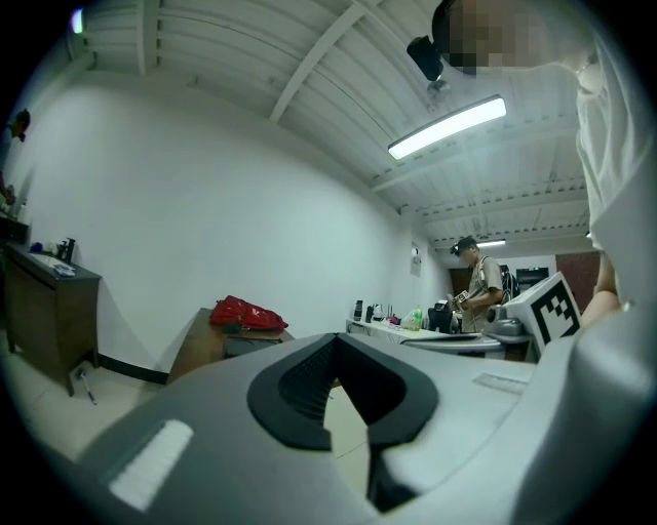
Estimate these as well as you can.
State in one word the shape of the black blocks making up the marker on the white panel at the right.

Square

Please identify which of the spot at (253,347) and pixel (408,207) is nearest the camera.

spot at (253,347)

So how far away from us is pixel (307,220) in this picture? (Unit: feet) A rough figure will do. Number only.

5

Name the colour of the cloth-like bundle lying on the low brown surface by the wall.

Mostly red

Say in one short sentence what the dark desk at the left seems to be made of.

It seems to be made of dark brown wood.

how far the spot at (253,347) from pixel (408,207)
(Unit: feet) A rough figure will do. Number only.

11

Pixel (315,242) — depth? (Unit: feet) A rough figure will do. Number only.

5

